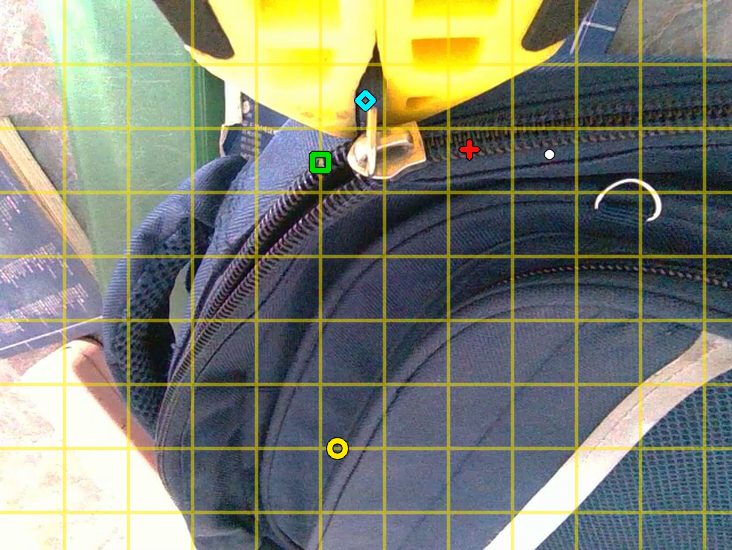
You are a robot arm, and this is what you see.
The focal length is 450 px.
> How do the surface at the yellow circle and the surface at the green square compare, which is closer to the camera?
surface at the green square
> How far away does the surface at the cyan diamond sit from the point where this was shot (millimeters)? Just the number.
75
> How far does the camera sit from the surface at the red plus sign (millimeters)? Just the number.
79
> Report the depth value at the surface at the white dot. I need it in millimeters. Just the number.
80
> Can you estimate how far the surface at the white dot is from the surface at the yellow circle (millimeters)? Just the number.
128
